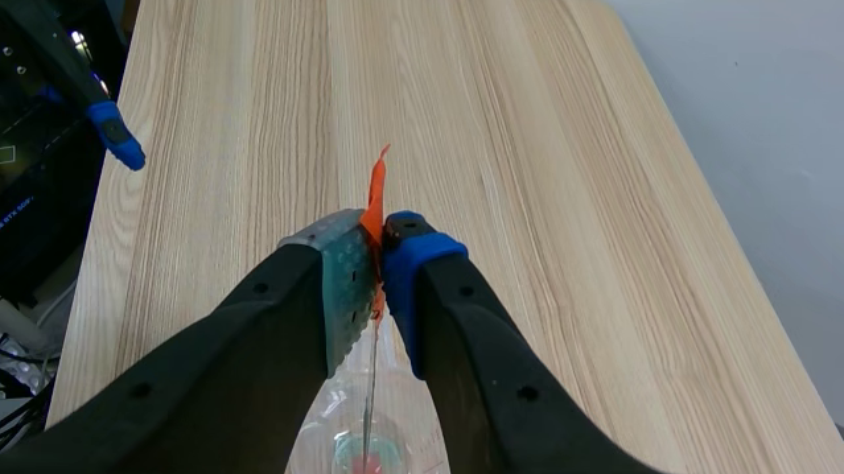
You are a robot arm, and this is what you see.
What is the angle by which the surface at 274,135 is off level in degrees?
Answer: 0
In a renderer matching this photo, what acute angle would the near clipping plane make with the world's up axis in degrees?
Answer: 59
